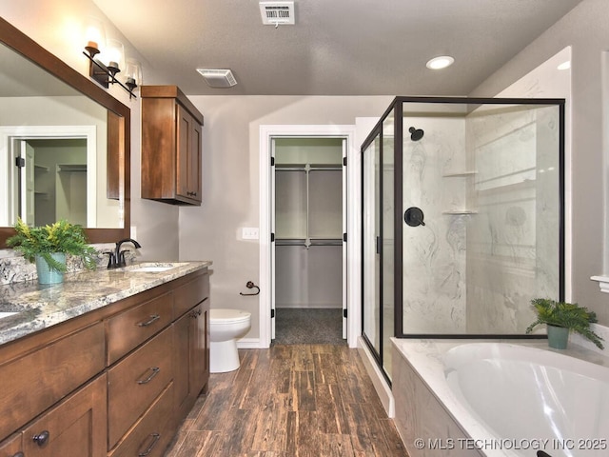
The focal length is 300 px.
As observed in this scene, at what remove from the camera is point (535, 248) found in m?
2.03

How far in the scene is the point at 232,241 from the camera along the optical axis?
9.64ft

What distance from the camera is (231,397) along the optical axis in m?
2.05

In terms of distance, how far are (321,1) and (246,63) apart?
0.85 m

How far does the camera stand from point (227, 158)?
2.93 meters

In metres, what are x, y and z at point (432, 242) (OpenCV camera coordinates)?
(1.01, 0.11, 2.39)

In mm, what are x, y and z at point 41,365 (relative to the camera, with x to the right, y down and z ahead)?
(-676, 351, 775)

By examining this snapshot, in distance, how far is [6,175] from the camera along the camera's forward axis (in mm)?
1233

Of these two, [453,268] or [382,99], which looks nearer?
[453,268]

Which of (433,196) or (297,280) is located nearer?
(433,196)

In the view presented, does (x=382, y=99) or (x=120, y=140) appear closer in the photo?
(x=120, y=140)

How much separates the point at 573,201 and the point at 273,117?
2.39 meters

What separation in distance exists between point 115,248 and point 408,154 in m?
2.12

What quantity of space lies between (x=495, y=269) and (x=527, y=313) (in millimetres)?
381

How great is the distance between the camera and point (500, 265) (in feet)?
7.48

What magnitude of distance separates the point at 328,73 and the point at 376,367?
7.67 ft

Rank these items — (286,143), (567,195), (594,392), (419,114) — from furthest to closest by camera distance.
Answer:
(286,143) > (419,114) > (567,195) > (594,392)

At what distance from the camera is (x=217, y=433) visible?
1.69m

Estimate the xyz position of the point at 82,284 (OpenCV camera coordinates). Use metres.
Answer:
(-0.91, 0.23, 1.24)

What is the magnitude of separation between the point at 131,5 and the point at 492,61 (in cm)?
252

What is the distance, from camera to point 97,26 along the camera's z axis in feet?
5.54

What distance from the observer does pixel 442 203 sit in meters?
2.44

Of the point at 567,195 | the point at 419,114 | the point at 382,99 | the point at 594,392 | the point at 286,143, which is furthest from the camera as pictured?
the point at 286,143
